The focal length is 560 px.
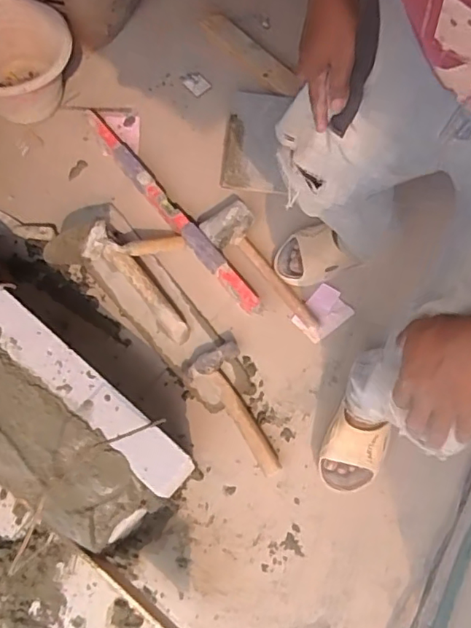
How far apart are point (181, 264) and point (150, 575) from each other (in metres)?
0.585

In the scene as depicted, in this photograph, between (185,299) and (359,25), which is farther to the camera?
(185,299)

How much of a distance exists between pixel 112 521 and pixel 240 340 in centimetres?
43.0

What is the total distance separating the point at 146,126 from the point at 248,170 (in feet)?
0.880

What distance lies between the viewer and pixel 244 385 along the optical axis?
3.549 ft

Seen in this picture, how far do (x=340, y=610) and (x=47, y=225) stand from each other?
913 millimetres

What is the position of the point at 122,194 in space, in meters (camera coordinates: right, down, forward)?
(-0.243, -0.260, 1.224)

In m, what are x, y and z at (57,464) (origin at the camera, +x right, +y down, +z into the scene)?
(-0.265, 0.224, 0.844)

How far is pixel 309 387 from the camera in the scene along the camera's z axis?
1.098 metres

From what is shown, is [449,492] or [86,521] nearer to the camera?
[86,521]

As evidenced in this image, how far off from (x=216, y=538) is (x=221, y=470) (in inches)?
4.55

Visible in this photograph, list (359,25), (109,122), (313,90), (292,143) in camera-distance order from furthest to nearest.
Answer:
(109,122) > (292,143) > (313,90) > (359,25)

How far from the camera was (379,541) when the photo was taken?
1.002m

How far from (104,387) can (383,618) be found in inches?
24.20

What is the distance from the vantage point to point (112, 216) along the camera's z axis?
1193mm

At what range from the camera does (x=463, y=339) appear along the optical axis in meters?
0.474

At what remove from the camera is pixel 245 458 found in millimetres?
1044

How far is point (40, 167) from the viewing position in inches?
48.71

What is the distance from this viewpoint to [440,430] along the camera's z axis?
1.876ft

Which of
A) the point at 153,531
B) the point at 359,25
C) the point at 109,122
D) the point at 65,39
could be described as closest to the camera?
the point at 359,25

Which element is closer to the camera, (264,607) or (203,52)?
(264,607)

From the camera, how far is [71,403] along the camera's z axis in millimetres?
868

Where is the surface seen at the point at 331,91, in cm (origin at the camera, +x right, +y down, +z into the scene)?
(10.6, -24.6, 62.1)
